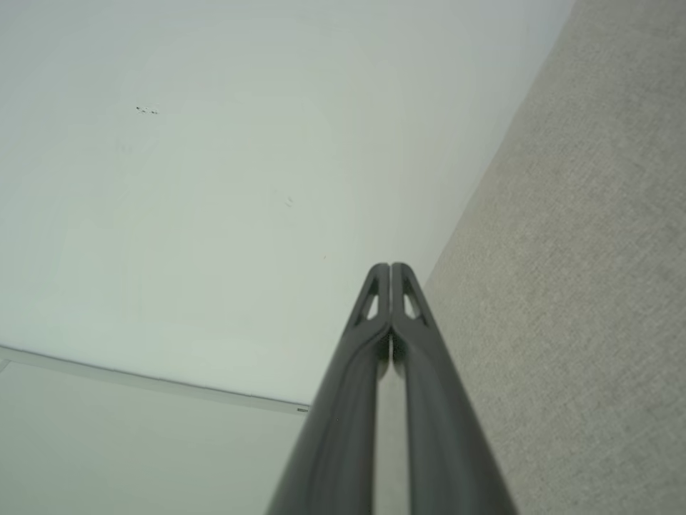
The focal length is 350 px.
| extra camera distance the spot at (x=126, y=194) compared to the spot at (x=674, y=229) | 22.0 inches |
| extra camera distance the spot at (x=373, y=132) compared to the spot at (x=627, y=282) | 16.1 inches |
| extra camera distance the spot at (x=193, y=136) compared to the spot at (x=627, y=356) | 18.5 inches |
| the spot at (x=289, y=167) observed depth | 24.8 inches |
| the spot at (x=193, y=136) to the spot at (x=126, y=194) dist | 7.6 inches |
